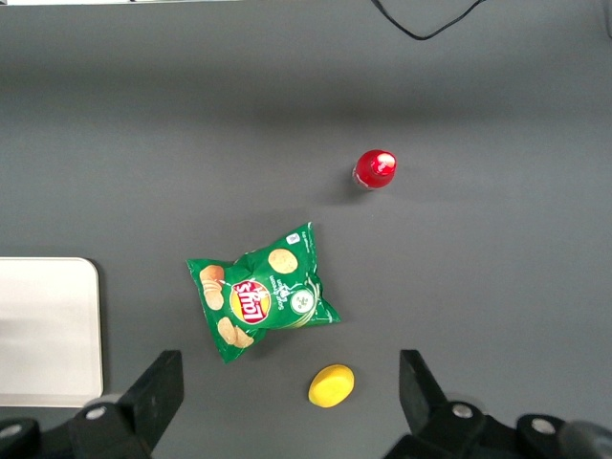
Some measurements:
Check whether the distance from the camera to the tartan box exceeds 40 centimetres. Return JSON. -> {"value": null}
Pick the farther one: the spot at <404, 385> or the spot at <529, 336>. Return JSON. -> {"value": "spot at <529, 336>"}
Distance, the spot at <494, 274> to the spot at <394, 60>, in cm? Return JSON. -> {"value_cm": 37.3}
Where in the image do you see the green chip bag, and how far from the camera (in cm)? Return JSON. -> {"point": [259, 292], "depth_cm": 52.7}
